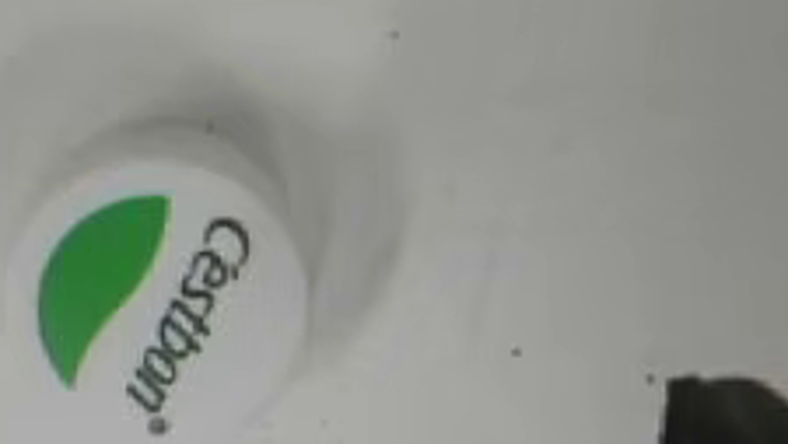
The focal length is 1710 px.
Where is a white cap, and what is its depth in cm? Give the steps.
Location: (155, 284)
Opposite edges: (56, 190), (276, 391)
Span in pixels = √((276 − 56)² + (391 − 190)²) = 298 px
Real span ≈ 2.9 cm
Depth = focal length × real span / span in pixels = 1710 × 2.9 / 298 = 16.6 cm
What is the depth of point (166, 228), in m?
0.159
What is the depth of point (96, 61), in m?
0.167
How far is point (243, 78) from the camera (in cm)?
16.7
